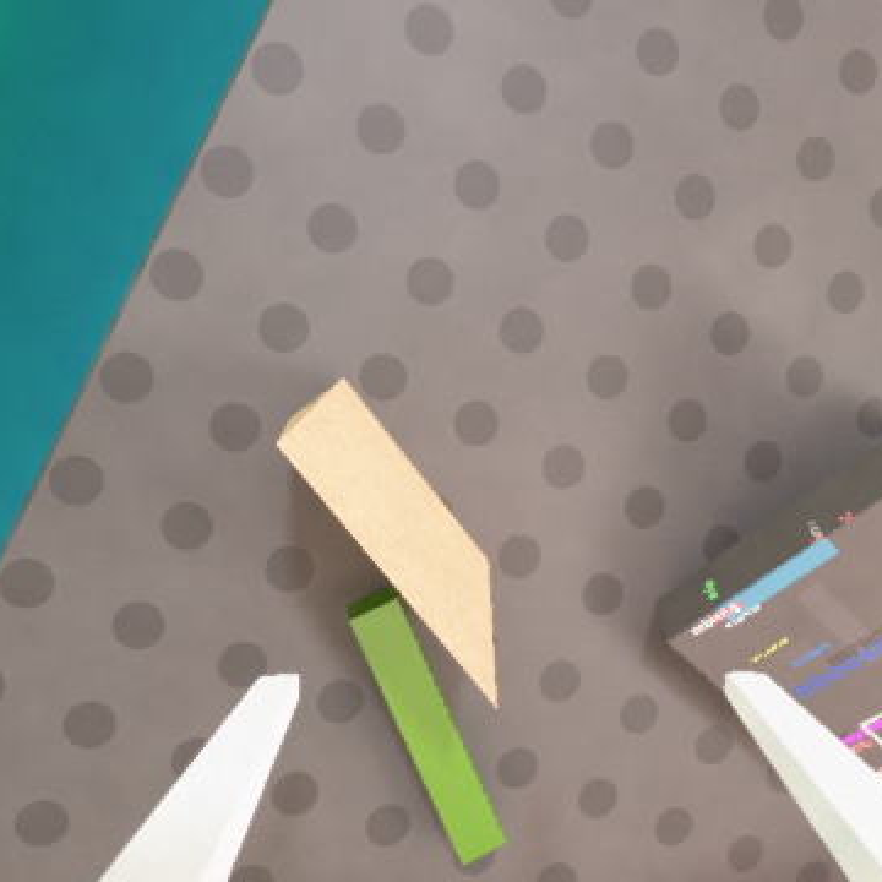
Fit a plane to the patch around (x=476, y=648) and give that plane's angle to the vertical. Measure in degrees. 15
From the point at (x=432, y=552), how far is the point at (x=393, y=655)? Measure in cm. 5.1
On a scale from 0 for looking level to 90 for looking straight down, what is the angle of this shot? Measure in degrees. 79
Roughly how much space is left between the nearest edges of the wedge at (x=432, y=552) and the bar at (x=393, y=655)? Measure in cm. 0.9
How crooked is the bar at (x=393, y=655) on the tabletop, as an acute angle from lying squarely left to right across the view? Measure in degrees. 67
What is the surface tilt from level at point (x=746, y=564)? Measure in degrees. 90
